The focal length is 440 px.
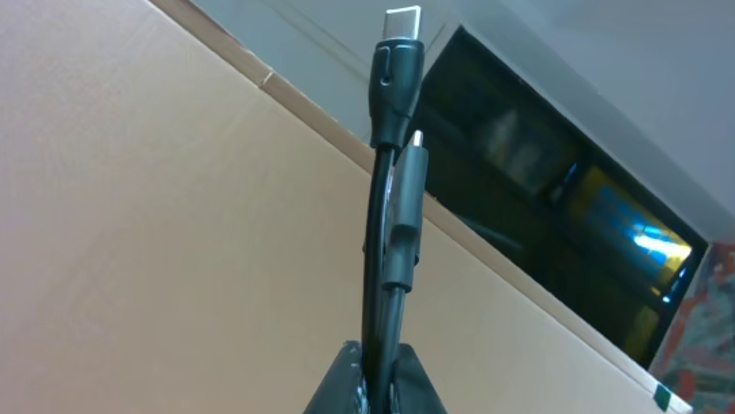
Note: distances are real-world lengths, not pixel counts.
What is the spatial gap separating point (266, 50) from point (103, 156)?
5.998 feet

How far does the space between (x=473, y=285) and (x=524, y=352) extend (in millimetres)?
165

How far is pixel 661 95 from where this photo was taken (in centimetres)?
224.0

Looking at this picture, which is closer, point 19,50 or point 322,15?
point 19,50

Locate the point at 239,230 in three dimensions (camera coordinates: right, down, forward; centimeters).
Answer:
(-18.1, 3.3, 62.9)

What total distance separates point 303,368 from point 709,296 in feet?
10.57

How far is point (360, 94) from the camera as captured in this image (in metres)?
2.35

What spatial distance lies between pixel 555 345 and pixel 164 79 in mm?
792

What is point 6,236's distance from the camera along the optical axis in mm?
543

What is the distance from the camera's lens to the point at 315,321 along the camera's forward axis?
2.162 ft

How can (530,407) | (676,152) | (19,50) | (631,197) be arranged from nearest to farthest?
(19,50) → (530,407) → (676,152) → (631,197)

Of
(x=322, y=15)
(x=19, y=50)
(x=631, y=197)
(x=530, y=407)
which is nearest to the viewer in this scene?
(x=19, y=50)

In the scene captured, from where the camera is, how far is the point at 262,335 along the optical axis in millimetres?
635

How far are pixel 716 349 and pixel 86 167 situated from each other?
3.34 m

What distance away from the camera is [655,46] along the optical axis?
80.39 inches

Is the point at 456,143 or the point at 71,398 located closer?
the point at 71,398

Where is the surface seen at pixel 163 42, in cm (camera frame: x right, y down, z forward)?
(-27.6, -22.2, 60.2)

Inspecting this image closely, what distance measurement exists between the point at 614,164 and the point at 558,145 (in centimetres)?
44.0

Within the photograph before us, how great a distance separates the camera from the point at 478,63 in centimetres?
272.4

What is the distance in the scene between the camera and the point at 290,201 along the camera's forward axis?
653 mm

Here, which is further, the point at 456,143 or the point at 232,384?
the point at 456,143

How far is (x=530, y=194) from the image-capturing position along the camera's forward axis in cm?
281.0

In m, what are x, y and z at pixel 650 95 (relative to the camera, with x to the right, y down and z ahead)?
(1.504, -0.591, 2.275)
